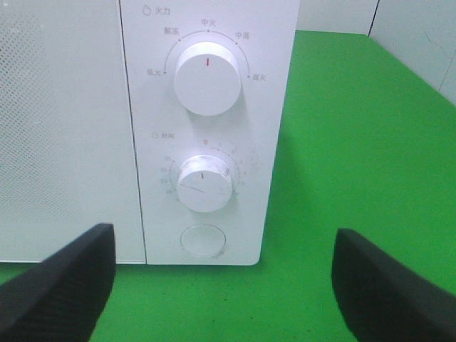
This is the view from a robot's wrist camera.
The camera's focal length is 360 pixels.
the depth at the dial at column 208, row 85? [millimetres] I'd say 192 millimetres.
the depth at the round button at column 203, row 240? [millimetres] I'd say 279 millimetres.
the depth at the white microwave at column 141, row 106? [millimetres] I'd say 216 millimetres.
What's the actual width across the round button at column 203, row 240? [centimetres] About 3.5 centimetres.
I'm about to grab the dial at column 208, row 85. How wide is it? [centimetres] Looks like 3.5 centimetres.
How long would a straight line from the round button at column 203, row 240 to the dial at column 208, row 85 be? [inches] Estimated: 5.3 inches.
